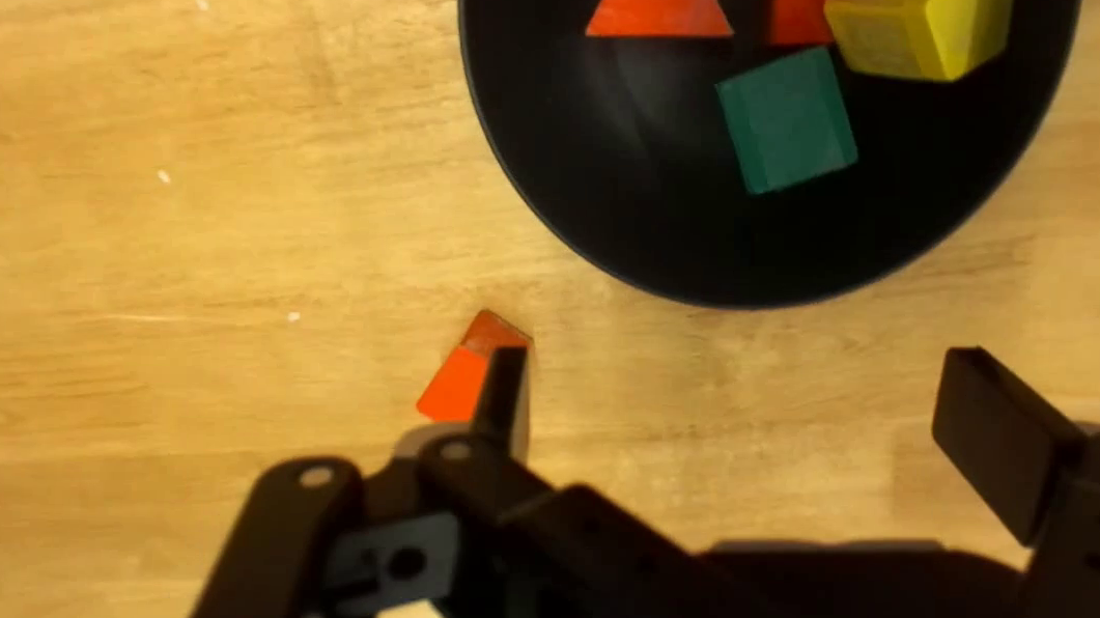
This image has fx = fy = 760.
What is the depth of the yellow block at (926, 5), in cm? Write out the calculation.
Actual size ≈ 5.2 cm
Edge pixels: (828, 0), (1010, 10)
Apparent size = √((1010 - 828)² + (10 - 0)²) = 182 px
Distance from the camera = focal length · actual size / apparent size = 760 · 5.2 / 182 = 21.7 cm
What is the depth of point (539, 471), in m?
0.36
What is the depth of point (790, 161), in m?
0.26
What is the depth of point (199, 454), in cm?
37.2
